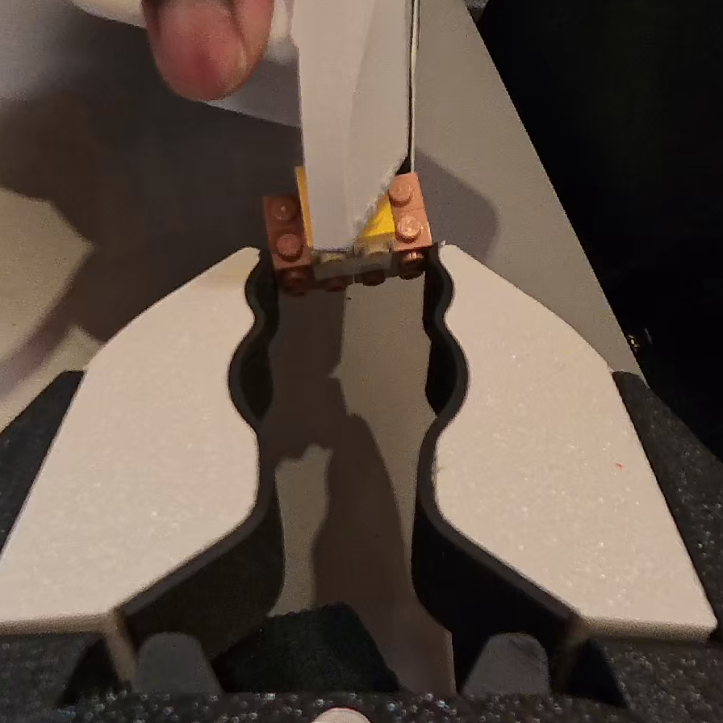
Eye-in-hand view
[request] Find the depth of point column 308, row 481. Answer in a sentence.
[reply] Its depth is about 7.1 inches.
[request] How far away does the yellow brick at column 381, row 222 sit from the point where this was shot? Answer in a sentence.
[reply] The depth is 4.6 inches.
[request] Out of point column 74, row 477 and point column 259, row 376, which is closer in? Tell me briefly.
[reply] Point column 74, row 477, I think.
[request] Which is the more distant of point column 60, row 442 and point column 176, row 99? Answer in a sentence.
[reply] It's point column 176, row 99.
